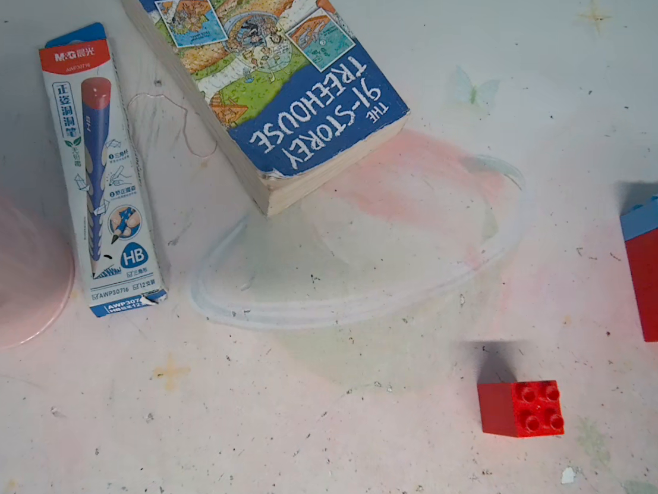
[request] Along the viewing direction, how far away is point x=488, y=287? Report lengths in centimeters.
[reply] About 31.1 centimetres.
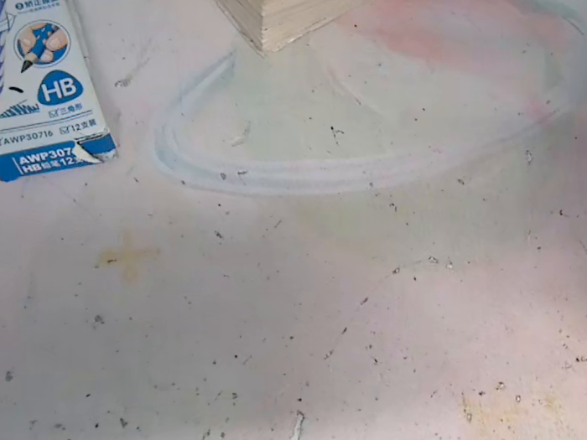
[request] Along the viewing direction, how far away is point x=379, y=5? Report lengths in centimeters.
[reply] About 34.5 centimetres.
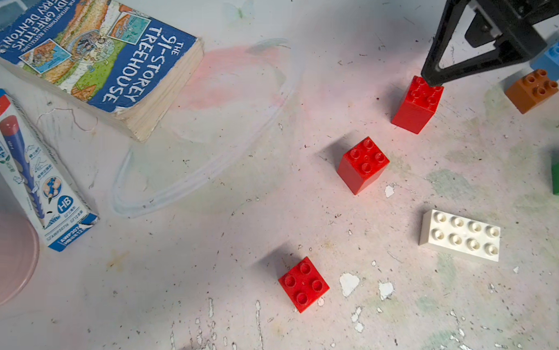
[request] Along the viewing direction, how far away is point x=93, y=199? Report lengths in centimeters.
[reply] About 29.7 centimetres.
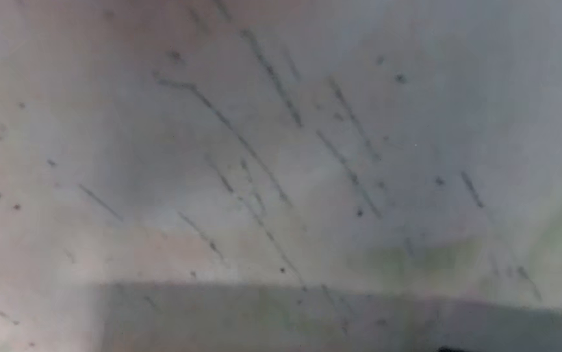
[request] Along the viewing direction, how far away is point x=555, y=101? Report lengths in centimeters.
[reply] About 7.8 centimetres.
